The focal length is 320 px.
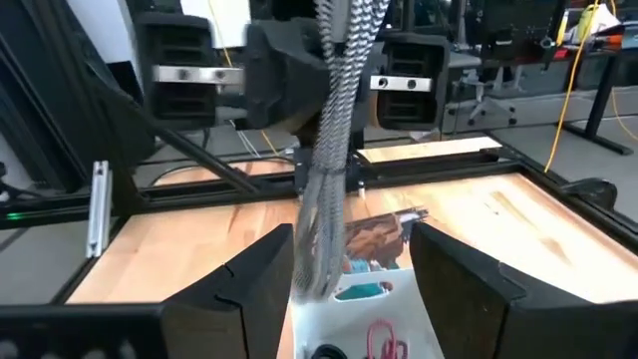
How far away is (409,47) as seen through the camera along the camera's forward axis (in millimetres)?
185

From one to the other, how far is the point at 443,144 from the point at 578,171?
87.01 inches

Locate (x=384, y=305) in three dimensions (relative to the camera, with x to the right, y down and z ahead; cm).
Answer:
(5.5, 11.9, 31.0)

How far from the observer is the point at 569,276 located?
0.389m

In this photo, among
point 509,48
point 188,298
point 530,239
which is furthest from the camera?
point 509,48

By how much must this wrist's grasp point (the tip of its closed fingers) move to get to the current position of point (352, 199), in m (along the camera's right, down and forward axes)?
(0.035, 0.015, 0.462)

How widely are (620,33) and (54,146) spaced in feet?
13.115

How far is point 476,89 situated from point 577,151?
105.8 centimetres

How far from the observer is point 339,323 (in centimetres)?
31.0

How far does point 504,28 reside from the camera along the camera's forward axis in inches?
76.91

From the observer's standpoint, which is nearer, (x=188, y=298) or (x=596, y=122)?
(x=188, y=298)

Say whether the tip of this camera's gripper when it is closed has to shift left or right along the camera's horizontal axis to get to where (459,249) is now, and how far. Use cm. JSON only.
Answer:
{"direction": "right", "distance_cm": 2.3}

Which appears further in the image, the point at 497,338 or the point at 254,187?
the point at 254,187

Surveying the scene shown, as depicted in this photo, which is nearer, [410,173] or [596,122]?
[410,173]

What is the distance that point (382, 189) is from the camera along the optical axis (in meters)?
0.597

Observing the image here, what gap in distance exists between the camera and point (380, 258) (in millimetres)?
427

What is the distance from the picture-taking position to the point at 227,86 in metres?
0.183

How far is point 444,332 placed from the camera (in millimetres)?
84

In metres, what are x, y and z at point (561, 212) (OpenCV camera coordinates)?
(0.365, 0.050, 0.502)

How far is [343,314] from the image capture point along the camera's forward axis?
0.307 m

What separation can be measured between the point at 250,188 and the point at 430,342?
1.267 ft

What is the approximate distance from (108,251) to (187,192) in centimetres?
16.3

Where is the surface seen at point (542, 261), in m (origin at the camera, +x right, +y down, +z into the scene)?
(0.276, 0.104, 0.413)

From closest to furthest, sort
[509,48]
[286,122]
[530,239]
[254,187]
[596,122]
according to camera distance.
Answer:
[286,122]
[530,239]
[254,187]
[509,48]
[596,122]

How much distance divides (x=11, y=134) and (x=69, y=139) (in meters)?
0.374

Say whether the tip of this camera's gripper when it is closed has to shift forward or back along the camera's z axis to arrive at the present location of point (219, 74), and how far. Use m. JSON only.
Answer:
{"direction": "forward", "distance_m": 0.062}

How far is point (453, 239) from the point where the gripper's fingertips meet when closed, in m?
0.031
